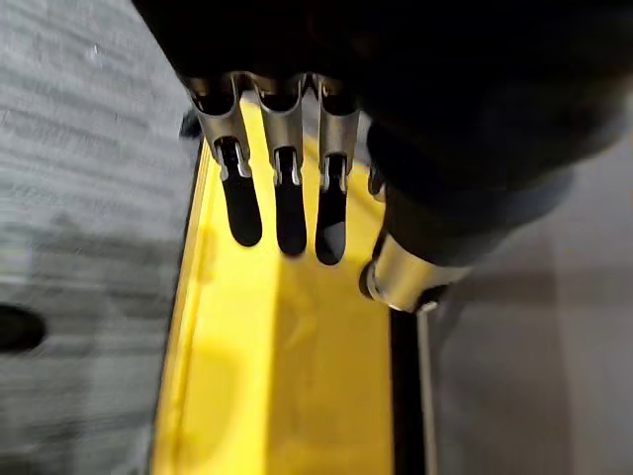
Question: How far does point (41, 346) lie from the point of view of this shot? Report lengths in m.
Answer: About 0.445 metres

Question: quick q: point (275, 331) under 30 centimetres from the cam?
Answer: No

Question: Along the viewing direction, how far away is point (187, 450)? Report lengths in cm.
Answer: About 37.6 centimetres

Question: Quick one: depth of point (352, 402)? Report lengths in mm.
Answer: About 535 millimetres

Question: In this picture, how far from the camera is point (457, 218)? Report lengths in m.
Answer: About 0.060 metres

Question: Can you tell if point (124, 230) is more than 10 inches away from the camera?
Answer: Yes

